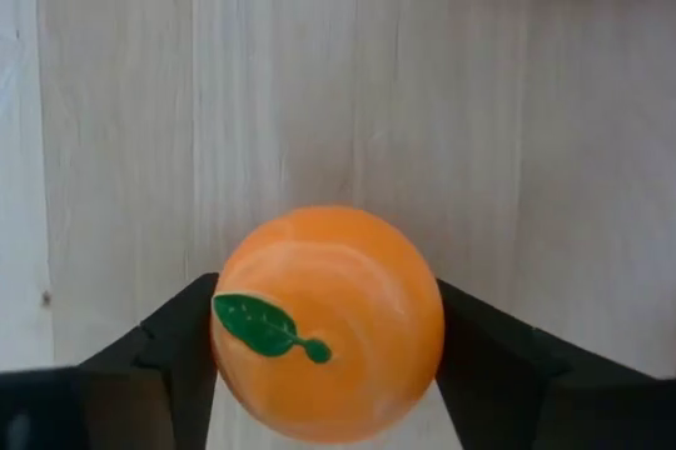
For alignment with the orange seen at (327, 308), what lateral step should the arm take, in m? Answer in JSON. Count right as positive.

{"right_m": -0.004}

